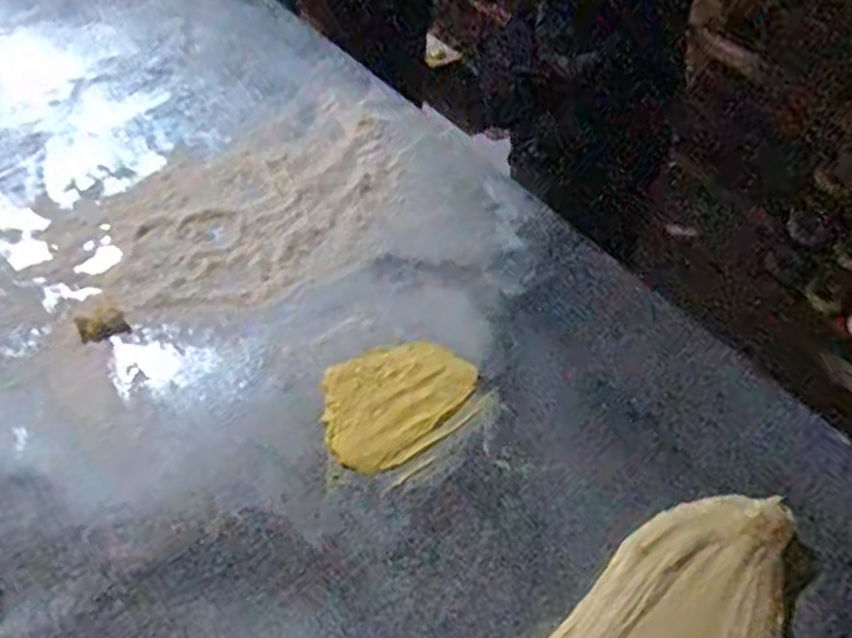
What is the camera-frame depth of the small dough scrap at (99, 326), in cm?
62.3
